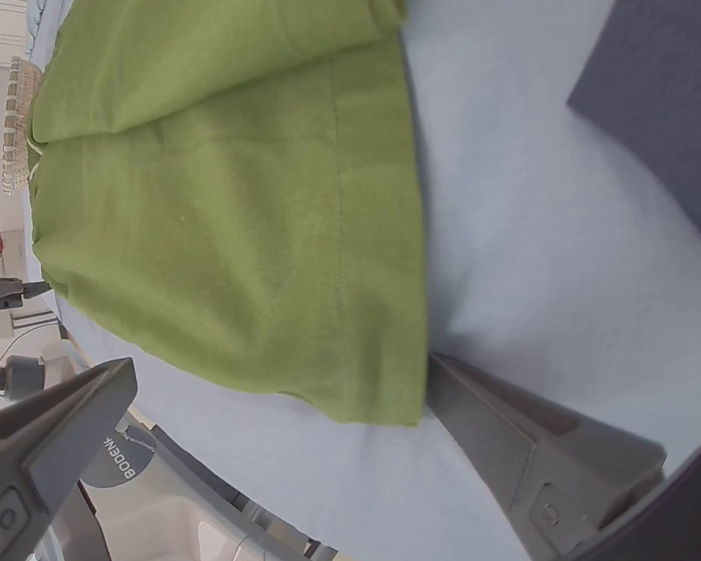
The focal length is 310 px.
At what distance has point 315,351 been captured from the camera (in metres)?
0.09

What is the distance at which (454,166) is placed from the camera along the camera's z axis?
0.07m

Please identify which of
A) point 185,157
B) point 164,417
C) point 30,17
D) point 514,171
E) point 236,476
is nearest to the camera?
point 514,171

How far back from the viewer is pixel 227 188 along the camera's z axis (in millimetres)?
99

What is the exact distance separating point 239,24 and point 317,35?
27mm

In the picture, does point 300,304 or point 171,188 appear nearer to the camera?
point 300,304

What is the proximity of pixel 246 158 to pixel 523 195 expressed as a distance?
8.3cm

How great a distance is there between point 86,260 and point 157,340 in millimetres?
88

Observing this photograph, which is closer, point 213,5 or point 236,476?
point 213,5

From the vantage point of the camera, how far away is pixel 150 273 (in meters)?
0.12

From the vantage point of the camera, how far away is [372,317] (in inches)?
3.48

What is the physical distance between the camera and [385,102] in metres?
0.07

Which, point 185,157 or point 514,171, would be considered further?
point 185,157

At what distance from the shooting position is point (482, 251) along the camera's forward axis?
75 millimetres

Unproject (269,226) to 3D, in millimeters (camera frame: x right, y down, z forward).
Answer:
(-26, -17, 97)

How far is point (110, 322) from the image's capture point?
0.543 ft

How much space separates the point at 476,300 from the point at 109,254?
0.18m

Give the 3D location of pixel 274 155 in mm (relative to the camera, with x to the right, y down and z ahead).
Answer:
(-24, -40, 93)

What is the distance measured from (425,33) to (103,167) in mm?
203

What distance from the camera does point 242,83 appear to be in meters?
0.09

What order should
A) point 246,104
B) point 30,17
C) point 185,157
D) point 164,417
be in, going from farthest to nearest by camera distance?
1. point 30,17
2. point 164,417
3. point 185,157
4. point 246,104

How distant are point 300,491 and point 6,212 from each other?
3344mm

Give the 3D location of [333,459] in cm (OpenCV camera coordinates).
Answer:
(-0.4, 6.8, 11.5)
